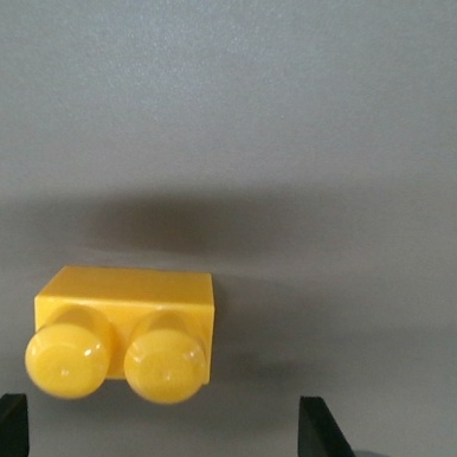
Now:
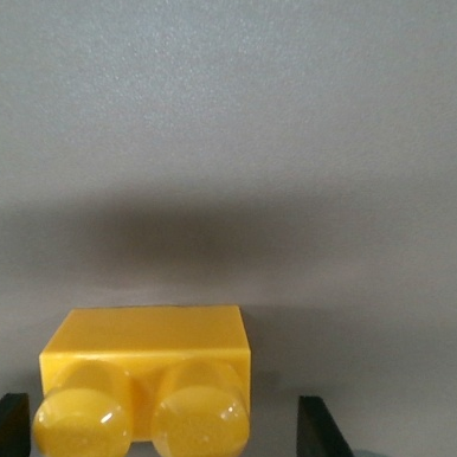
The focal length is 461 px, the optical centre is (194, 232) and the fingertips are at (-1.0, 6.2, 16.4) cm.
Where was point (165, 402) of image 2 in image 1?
[137, 341]
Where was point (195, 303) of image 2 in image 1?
[173, 269]
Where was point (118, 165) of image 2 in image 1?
[115, 142]
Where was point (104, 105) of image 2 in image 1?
[106, 88]
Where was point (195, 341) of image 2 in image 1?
[169, 297]
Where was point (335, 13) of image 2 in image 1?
[313, 24]
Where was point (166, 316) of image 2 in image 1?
[146, 276]
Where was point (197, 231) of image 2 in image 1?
[180, 206]
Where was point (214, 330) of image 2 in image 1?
[186, 290]
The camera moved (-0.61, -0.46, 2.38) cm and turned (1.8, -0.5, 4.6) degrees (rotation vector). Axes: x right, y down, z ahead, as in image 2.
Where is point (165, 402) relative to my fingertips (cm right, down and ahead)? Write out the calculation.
Match in image 1: (137, 341)
Lens distortion: small
Without the rotation = (137, 341) rotated by (-1.8, 0.5, -4.6) degrees = (150, 360)
Shift in y = 360 - 402 = -42 px
Pixels from centre = 360 - 232 = 128 px
Depth = (focal length · move down - pixels from centre · move ahead) / shift = (461 · (-0.46) - 128 · 2.38) / (-42) = (-212.06 - 304.64) / (-42) = -516.7 / (-42) = 12.3 cm
Right of the camera = (x - centre x) · depth / focal length = (165 - 194) · 12.3 / 461 = -0.8 cm
Down from the camera = (y - centre y) · depth / focal length = (402 - 232) · 12.3 / 461 = 4.5 cm
Offset = (right, down, depth) - fingertips = (-0.8, 4.5, 12.3) - (-1.0, 6.2, 16.4) = (0.2, -1.7, -4.1) cm
Between the fingers? no
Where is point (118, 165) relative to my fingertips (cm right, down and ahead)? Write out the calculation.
Match in image 1: (115, 142)
Lens distortion: small
Without the rotation = (115, 142) rotated by (-1.8, 0.5, -4.6) degrees = (113, 163)
Shift in x = 113 - 118 = -5 px, too small to triangulate
Estimated depth ≈ 15.6 cm
Right of the camera = (x - centre x) · depth / focal length = (118 - 194) · 15.6 / 461 = -2.6 cm
Down from the camera = (y - centre y) · depth / focal length = (165 - 232) · 15.6 / 461 = -2.3 cm
Offset = (right, down, depth) - fingertips = (-2.6, -2.3, 15.6) - (-1.0, 6.2, 16.4) = (-1.6, -8.5, -0.8) cm
Between the fingers? no
